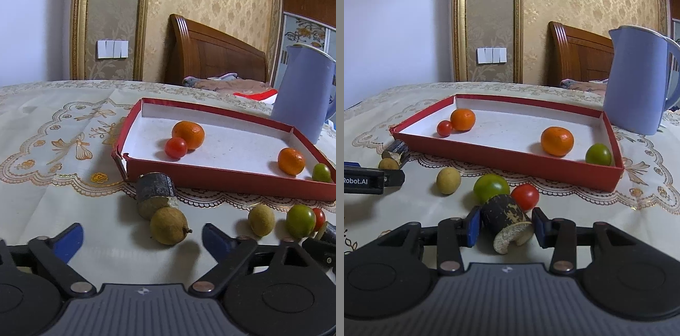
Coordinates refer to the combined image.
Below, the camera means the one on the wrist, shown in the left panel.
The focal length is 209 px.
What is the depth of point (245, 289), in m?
0.054
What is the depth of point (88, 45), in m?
0.776
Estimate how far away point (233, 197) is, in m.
0.209
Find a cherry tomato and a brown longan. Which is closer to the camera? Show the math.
Cherry tomato: pixel (175, 147), depth ≈ 24.5 cm
Brown longan: pixel (169, 226), depth ≈ 14.7 cm
Comparison: 14.7 < 24.5
Closer: brown longan
